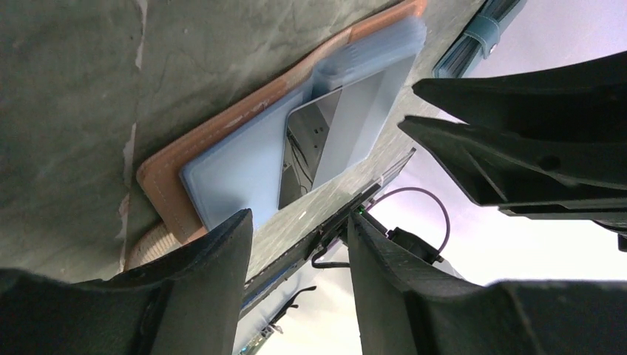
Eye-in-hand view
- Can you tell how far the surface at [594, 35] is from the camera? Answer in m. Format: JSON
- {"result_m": 0.490}
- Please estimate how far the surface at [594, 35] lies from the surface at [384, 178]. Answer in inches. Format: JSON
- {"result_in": 15.4}
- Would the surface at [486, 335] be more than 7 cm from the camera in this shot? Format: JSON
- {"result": false}
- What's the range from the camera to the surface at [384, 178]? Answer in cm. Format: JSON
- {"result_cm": 61.0}
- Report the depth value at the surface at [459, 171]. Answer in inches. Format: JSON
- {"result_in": 8.1}
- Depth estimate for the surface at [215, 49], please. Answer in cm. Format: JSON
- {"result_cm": 8.8}
